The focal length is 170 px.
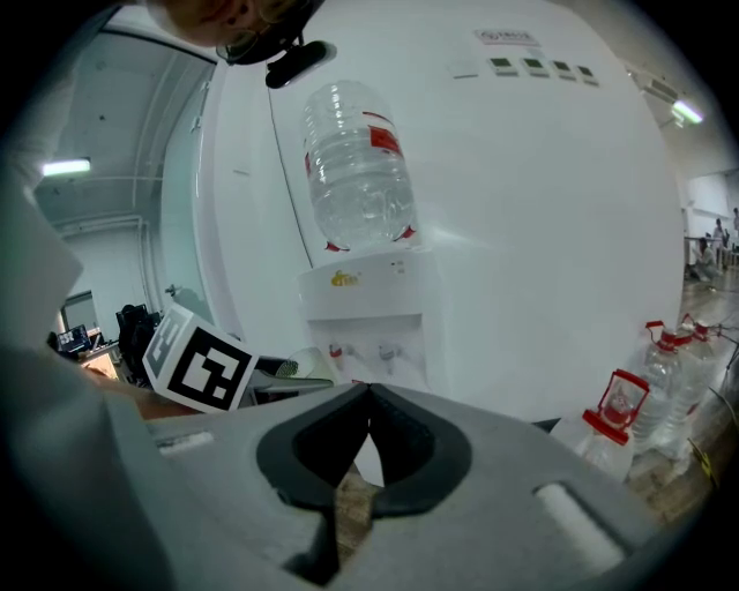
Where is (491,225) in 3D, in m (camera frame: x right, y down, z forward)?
(0.347, -0.200, 0.420)

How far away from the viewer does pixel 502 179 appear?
0.373 meters

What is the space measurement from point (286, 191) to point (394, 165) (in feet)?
1.751

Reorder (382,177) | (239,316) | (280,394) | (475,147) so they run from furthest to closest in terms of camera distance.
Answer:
(239,316)
(475,147)
(382,177)
(280,394)

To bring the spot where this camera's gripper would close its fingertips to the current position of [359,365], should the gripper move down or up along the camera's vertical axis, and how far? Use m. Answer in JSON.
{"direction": "down", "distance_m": 0.104}

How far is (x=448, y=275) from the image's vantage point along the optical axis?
1.629ft

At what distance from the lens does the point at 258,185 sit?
681mm

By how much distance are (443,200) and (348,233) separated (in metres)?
0.315

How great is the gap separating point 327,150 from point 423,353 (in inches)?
17.75

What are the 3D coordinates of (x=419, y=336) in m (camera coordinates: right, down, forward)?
(0.087, 0.072, 0.292)

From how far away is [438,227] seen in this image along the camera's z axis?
1.568ft

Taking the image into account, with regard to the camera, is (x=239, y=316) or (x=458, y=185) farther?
(x=239, y=316)

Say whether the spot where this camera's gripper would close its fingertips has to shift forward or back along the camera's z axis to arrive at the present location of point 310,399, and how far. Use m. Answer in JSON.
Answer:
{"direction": "back", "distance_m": 0.026}

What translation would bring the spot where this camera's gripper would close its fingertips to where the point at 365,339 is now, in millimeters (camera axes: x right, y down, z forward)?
(-2, 39, 245)

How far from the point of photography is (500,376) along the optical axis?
1.600ft

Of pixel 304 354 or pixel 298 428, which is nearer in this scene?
pixel 298 428

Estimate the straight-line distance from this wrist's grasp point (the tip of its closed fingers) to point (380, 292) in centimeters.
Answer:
18.3

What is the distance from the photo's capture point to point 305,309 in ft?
1.164

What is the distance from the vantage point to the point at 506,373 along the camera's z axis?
47.8cm

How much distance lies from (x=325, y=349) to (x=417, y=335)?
0.713ft

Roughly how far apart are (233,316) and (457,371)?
2.929 feet

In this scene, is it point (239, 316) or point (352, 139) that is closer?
point (352, 139)

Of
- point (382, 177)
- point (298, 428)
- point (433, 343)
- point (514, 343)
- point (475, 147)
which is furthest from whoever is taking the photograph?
point (514, 343)

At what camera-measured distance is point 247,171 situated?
2.156 ft

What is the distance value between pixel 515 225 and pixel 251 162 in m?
1.173

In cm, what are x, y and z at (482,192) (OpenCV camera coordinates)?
(32.2, -29.8, 40.7)

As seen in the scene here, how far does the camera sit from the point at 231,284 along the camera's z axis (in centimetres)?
61.5
